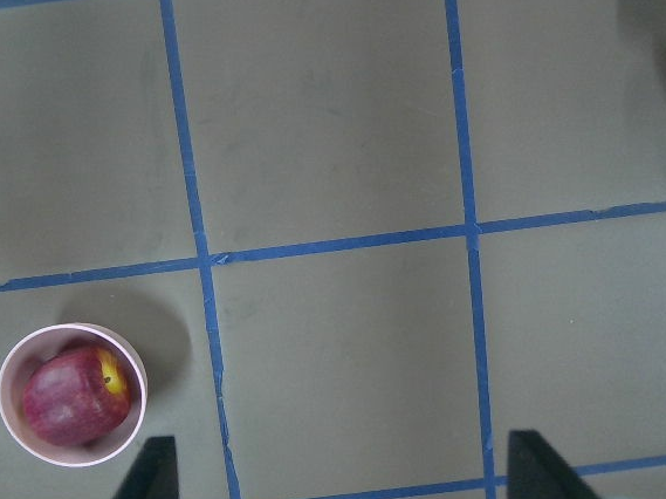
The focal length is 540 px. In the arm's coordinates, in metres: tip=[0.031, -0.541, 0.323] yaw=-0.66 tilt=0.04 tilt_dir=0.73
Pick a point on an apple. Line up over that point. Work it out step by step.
Apple: at (76, 395)
Where the gripper would land: (312, 293)
Offset right in the picture ≈ -0.192 m
Offset up in the picture ≈ -0.072 m
Picture right, in the arm's axes = (cos(yaw), sin(yaw)) = (cos(-0.66), sin(-0.66)) = (0.790, -0.613)
Picture up, in the arm's axes = (-sin(yaw), cos(yaw)) = (0.613, 0.790)
Move = offset right × picture right + offset up × picture up = -0.192 × (0.790, -0.613) + (-0.072) × (0.613, 0.790) = (-0.196, 0.061) m
New position = tip + move = (0.031, -0.541) + (-0.196, 0.061) = (-0.165, -0.480) m
Length of the move = √((-0.196)² + 0.061²) = 0.205 m
Lined up before the move (within 0.02 m)? 0.205 ≥ 0.02, so no
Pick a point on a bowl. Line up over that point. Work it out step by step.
Bowl: at (42, 344)
Where the gripper would land: (312, 293)
Offset right in the picture ≈ -0.233 m
Offset up in the picture ≈ -0.038 m
Picture right, in the arm's axes = (cos(yaw), sin(yaw)) = (cos(-0.66), sin(-0.66)) = (0.790, -0.613)
Picture up, in the arm's axes = (-sin(yaw), cos(yaw)) = (0.613, 0.790)
Move = offset right × picture right + offset up × picture up = -0.233 × (0.790, -0.613) + (-0.038) × (0.613, 0.790) = (-0.207, 0.113) m
New position = tip + move = (0.031, -0.541) + (-0.207, 0.113) = (-0.176, -0.428) m
Length of the move = √((-0.207)² + 0.113²) = 0.236 m
Lined up before the move (within 0.02 m)? 0.236 ≥ 0.02, so no
